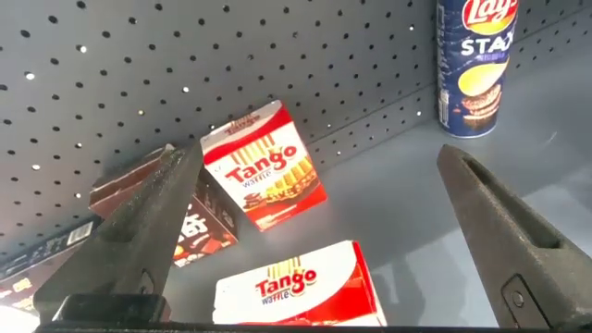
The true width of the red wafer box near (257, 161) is 9.8 centimeters.
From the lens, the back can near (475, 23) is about 28.0 centimeters away.
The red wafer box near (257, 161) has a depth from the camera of 31.7 centimeters.
